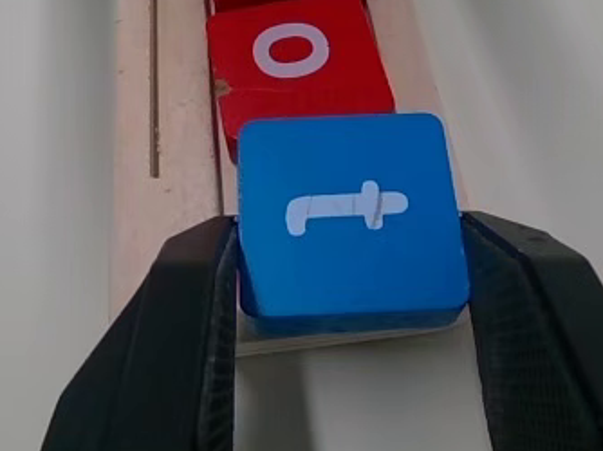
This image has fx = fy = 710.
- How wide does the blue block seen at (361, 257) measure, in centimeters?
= 2.9
